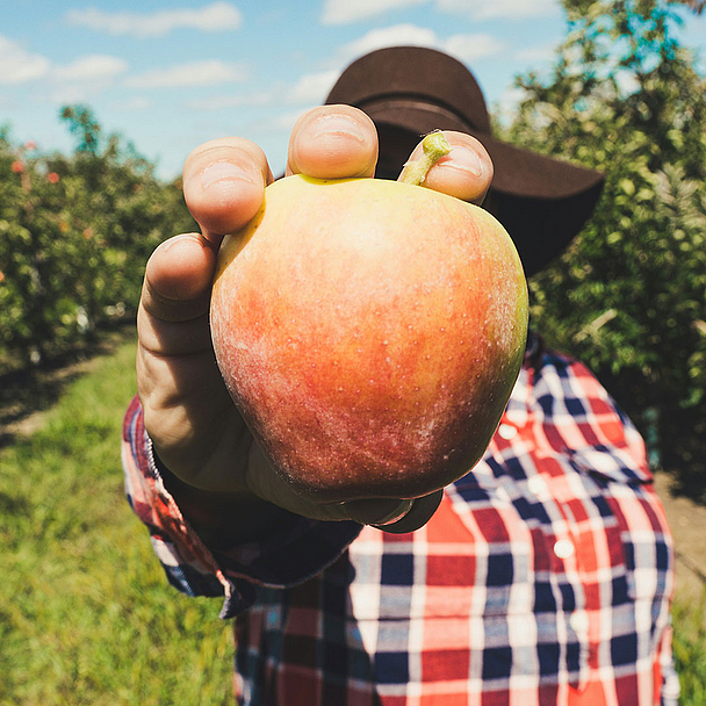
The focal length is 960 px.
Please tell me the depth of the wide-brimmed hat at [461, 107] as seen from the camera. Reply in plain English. The camera sees the wide-brimmed hat at [461, 107] at a depth of 1.015 metres.
